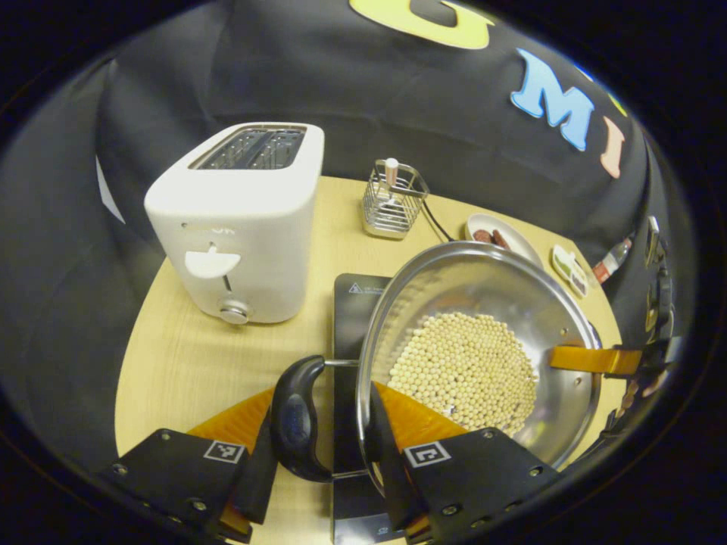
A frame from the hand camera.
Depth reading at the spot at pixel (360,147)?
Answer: Around 14.9 inches
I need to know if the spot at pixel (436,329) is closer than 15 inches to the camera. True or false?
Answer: True
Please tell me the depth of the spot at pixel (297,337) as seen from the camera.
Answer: Around 8.4 inches
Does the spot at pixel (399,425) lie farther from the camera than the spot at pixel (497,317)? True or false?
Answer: False
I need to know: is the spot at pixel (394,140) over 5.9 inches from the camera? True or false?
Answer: True
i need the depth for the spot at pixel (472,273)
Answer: Around 8.5 inches
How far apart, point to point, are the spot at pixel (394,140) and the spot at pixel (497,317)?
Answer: Around 14.1 inches
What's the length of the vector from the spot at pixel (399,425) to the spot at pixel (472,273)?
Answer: Around 6.7 inches
